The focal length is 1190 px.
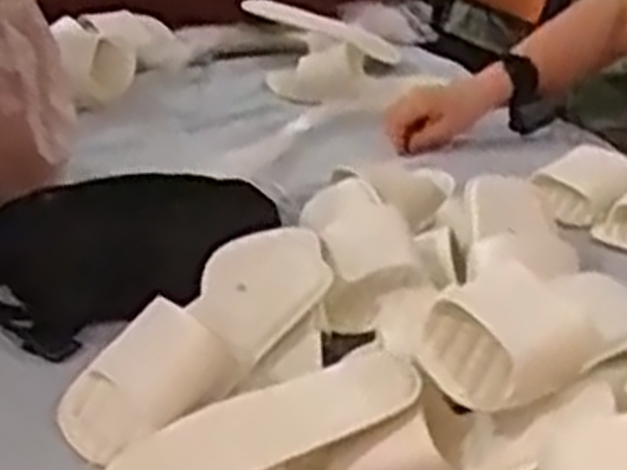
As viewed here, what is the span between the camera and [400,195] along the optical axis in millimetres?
1204

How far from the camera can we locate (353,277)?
1.01 m

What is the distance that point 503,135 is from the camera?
148.3 centimetres

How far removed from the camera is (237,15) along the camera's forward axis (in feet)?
5.71

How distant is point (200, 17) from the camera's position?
1.70 metres

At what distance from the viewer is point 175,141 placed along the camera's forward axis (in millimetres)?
1414

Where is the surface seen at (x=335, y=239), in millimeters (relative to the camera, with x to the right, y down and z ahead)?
(19, 4, 1029)

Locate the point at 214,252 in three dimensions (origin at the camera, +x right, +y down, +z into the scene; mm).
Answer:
(-87, 15, 1042)

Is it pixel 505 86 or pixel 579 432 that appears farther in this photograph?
pixel 505 86

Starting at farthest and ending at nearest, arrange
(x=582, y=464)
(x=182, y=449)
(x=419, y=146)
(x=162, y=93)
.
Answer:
(x=162, y=93) → (x=419, y=146) → (x=182, y=449) → (x=582, y=464)

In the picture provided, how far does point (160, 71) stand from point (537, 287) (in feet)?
2.92

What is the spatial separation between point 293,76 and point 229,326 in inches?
29.07

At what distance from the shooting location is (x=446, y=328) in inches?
33.15

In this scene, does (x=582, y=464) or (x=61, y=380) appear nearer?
(x=582, y=464)

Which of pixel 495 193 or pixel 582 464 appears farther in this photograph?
pixel 495 193

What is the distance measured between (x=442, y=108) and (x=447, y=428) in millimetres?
708

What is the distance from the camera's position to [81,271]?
1.01m

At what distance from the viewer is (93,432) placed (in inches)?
34.08

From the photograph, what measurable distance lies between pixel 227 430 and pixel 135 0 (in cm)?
96.8

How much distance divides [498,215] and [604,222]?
191 mm

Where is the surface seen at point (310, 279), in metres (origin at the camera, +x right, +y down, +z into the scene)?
(-0.003, 0.036, 0.965)

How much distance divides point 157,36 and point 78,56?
6.26 inches

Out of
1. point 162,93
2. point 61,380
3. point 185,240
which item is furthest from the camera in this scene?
point 162,93
